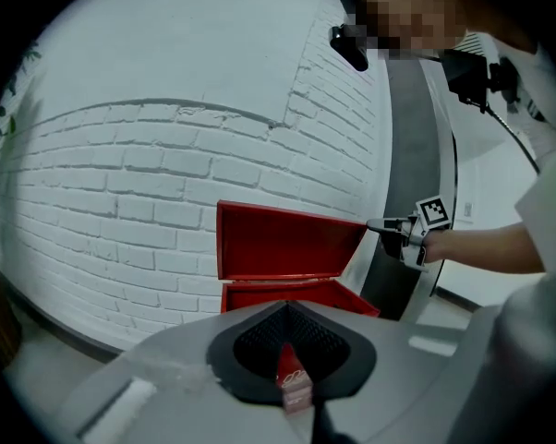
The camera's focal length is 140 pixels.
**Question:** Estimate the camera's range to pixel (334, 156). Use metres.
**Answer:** 0.399m.

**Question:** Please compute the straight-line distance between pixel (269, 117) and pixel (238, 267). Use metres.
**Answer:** 0.379m.

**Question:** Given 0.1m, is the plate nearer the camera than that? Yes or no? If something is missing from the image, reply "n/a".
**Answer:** n/a

